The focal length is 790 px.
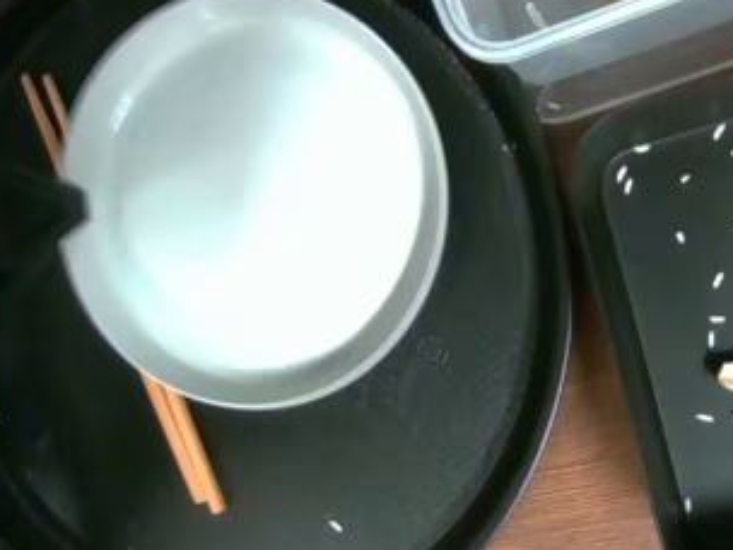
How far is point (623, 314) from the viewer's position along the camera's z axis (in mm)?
321

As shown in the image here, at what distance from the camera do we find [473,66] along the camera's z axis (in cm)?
33.3

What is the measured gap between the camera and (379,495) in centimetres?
36.1

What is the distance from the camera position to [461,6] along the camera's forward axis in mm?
247

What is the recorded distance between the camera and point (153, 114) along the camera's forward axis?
393mm

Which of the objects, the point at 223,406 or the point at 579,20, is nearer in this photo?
the point at 579,20

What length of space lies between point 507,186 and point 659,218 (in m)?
0.064

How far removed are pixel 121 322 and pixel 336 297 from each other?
10.9 cm

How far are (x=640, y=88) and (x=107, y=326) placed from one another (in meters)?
0.266

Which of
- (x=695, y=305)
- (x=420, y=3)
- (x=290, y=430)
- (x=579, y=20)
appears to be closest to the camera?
(x=579, y=20)

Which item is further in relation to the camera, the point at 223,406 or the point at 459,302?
the point at 223,406

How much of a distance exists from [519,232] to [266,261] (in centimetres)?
12.1

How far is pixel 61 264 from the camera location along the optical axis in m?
0.419

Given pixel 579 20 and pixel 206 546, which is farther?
pixel 206 546

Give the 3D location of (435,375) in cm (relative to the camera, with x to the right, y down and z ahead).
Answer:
(3.1, 4.5, 35.0)

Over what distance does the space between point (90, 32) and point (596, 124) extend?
259 mm

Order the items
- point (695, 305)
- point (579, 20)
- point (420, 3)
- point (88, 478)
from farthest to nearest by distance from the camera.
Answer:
point (88, 478)
point (420, 3)
point (695, 305)
point (579, 20)

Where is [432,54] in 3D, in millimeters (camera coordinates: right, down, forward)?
(29, -97, 346)

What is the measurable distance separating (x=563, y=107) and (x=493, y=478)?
0.161 meters

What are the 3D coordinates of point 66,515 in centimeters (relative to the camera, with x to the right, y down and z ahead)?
(-16.3, 13.1, 42.6)

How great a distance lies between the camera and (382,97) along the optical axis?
35.5 cm

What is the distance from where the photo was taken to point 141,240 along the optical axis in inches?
15.47

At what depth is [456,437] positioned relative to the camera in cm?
34.8
